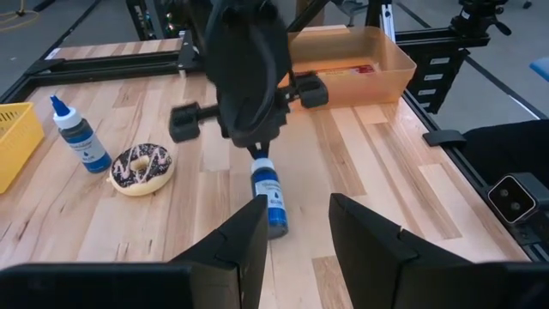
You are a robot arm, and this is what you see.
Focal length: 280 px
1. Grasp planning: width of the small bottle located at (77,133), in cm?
My estimate is 3.4 cm.
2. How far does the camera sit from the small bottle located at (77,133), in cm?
35.6 cm or so.
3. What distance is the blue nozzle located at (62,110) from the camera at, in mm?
340 mm.
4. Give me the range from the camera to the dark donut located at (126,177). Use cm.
The camera is 35.5 cm from the dark donut located at (126,177).
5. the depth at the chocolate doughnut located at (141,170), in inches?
Somewhere near 14.4 in.
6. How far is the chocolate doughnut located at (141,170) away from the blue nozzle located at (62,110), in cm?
approx 11.8 cm
